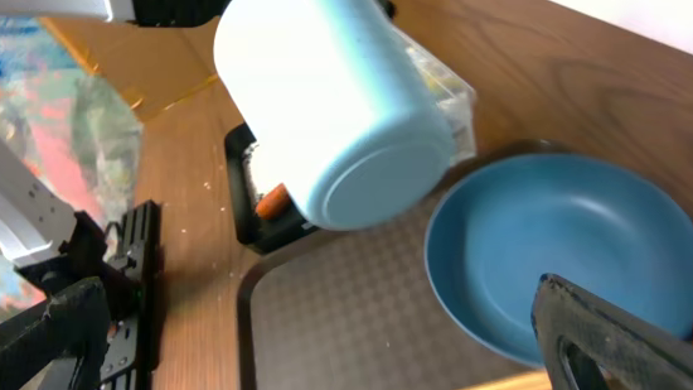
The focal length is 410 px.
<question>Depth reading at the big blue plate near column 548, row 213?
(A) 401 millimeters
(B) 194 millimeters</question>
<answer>A</answer>
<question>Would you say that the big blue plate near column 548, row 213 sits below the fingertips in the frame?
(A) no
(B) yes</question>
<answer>A</answer>
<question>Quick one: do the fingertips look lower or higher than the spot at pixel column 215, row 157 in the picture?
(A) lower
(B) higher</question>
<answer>A</answer>
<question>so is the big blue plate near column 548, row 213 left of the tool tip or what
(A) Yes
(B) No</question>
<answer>B</answer>
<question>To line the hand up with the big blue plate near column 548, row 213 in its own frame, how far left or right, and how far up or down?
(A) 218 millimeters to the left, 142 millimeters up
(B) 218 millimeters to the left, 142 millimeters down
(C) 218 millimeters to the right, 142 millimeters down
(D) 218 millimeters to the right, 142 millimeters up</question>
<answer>C</answer>
